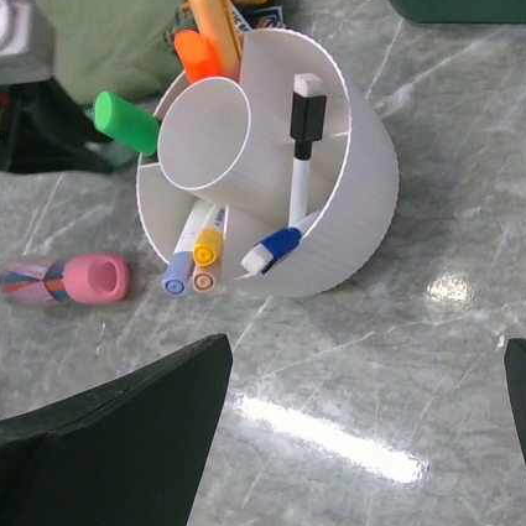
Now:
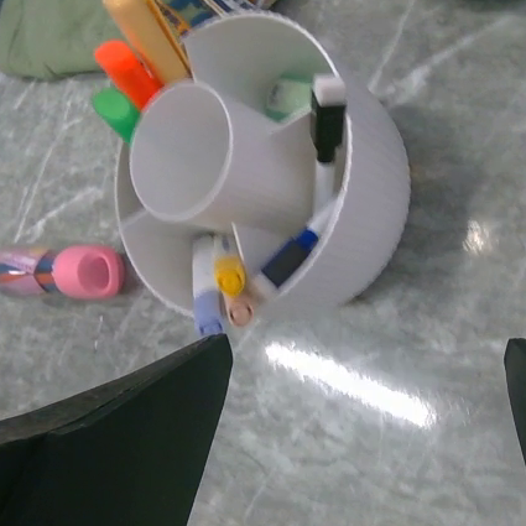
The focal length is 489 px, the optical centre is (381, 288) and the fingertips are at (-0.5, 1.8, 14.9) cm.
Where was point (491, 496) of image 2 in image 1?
[482, 456]
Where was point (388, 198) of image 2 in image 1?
[378, 192]
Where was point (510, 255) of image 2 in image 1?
[488, 235]
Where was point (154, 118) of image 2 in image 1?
[185, 103]
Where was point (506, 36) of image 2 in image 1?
[477, 57]
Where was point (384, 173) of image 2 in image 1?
[375, 169]
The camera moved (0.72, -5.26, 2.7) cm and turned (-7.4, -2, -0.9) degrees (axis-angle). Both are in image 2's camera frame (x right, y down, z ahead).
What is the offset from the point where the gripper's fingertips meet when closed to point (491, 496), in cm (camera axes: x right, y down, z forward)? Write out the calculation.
In image 1: (482, 456)
Lens distortion: small
With the camera's turn undone = (482, 456) rotated by (7.4, 2, 0.9) degrees = (494, 391)
Shift in y = 391 - 496 = -105 px
Pixels from centre = 391 - 288 = 103 px
Depth = (focal length * move down - pixels from centre * move ahead) / shift = (489 * (-5.26) - 103 * 2.7) / (-105) = (-2572.14 - 278.1) / (-105) = -2850.24 / (-105) = 27.1 cm
Right of the camera: about 6.2 cm
Down from the camera: about 11.7 cm
Offset = (right, down, depth) - fingertips = (6.2, 11.7, 27.1) - (-0.5, 1.8, 14.9) = (6.7, 9.9, 12.2) cm
If I closed now, would that point be between the fingertips? no
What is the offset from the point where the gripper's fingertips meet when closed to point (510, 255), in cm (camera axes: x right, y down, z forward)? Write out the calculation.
In image 1: (488, 235)
Lens distortion: small
With the camera's turn undone = (488, 235) rotated by (7.4, 2, 0.9) degrees = (510, 171)
Shift in y = 171 - 255 = -84 px
Pixels from centre = 171 - 288 = -117 px
Depth = (focal length * move down - pixels from centre * move ahead) / shift = (489 * (-5.26) - (-117) * 2.7) / (-84) = (-2572.14 - (-315.9)) / (-84) = -2256.24 / (-84) = 26.9 cm
Right of the camera = (x - centre x) * depth / focal length = (510 - 381) * 26.9 / 489 = 7.1 cm
Down from the camera = (y - centre y) * depth / focal length = (255 - 288) * 26.9 / 489 = -1.8 cm
Offset = (right, down, depth) - fingertips = (7.1, -1.8, 26.9) - (-0.5, 1.8, 14.9) = (7.6, -3.6, 12.0) cm
If I closed now, would that point be between the fingertips? no
